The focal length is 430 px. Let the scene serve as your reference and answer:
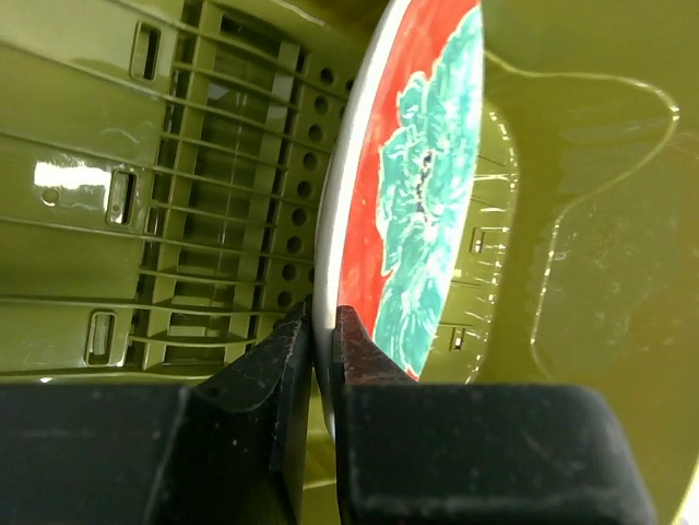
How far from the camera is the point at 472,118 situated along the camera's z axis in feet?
0.660

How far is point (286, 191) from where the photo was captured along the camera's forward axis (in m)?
0.235

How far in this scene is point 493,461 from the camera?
30 millimetres

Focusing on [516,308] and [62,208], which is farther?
[516,308]

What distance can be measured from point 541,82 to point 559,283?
0.136 meters

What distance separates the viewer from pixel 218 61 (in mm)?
201

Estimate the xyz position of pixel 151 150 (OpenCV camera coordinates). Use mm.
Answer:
(-85, -52, 191)

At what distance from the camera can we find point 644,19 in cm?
19.7

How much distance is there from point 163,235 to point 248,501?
0.529 feet

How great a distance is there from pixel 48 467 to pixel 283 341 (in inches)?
2.95

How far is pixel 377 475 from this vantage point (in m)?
0.030

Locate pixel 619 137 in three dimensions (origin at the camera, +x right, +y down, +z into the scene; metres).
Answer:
(0.174, -0.081, 0.265)

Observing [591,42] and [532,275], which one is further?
[532,275]

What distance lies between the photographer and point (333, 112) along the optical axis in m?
0.245

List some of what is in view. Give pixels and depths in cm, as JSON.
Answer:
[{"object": "red plate", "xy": [421, 186], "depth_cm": 17.9}]

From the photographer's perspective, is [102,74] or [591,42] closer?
[102,74]

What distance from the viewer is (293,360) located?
94mm

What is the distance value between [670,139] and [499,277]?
0.138 metres
